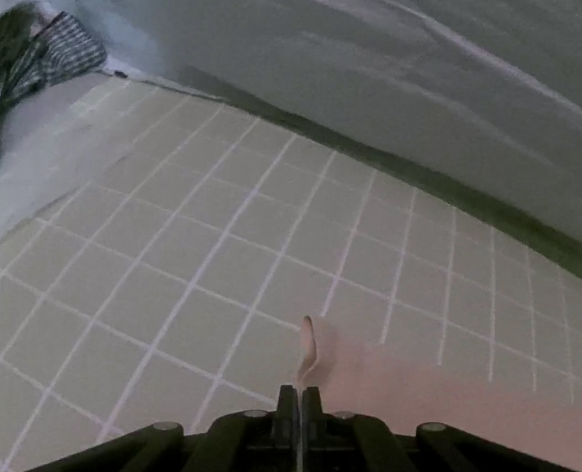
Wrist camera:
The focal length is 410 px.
In camera coordinates, the point at (508,14) has a depth of 19.4 centimetres.
The camera sees the green gridded mat at pixel (168,250) at a depth of 23.9 centimetres.
The camera sees the pale pink garment at pixel (494,427) at a depth of 18.7 centimetres.
Measured from the camera, the point at (393,139) is 31.4 centimetres away.
The point at (164,142) has a depth from the camera of 31.5 centimetres.
The additional distance from the camera to the point at (32,111), beyond the point at (292,323), is 10.9 centimetres.
The point at (147,293) appears at a camera distance of 21.5 centimetres.
